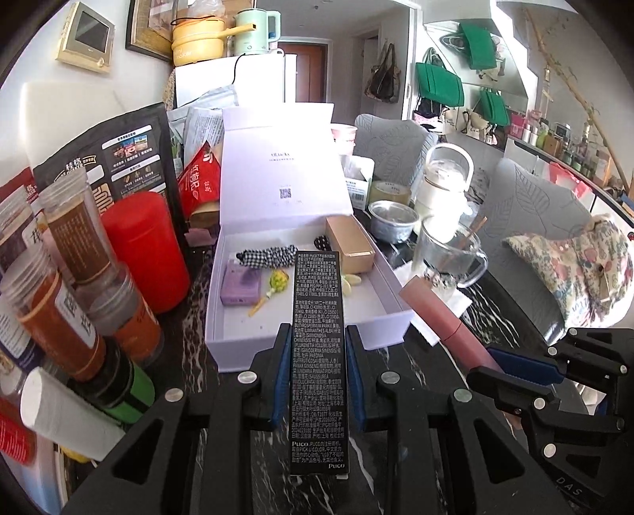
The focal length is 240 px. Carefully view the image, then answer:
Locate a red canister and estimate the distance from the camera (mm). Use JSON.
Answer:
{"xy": [145, 249], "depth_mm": 234}

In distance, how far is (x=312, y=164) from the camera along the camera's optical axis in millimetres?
422

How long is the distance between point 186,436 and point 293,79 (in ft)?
3.74

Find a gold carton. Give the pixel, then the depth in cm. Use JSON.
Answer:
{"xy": [351, 245], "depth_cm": 33.1}

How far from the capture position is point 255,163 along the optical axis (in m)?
0.41

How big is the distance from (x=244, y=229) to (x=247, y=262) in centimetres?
8.0

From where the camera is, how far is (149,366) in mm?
231

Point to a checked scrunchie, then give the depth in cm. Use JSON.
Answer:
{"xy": [270, 253], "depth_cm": 35.2}

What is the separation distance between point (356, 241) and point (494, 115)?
241.6 cm

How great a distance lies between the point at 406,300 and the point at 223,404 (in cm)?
10.9

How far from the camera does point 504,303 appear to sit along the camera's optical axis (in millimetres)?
329

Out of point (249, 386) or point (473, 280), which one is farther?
point (473, 280)

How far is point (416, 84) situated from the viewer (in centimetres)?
140.6

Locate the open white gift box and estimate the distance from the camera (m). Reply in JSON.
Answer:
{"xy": [238, 341], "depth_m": 0.212}

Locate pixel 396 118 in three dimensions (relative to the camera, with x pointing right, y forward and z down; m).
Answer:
(0.695, 1.715, -1.283)

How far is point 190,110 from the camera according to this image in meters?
0.46

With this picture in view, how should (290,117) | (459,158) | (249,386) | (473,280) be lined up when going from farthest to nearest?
(290,117) → (459,158) → (473,280) → (249,386)

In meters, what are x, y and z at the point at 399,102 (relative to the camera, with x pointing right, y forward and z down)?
(0.701, 1.611, -1.386)

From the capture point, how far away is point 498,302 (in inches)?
13.03

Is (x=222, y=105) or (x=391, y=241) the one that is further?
(x=222, y=105)

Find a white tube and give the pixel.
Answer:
(67, 412)

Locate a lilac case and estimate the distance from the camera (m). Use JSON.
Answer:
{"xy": [242, 285], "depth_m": 0.314}

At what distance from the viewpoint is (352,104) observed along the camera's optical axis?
2650 mm
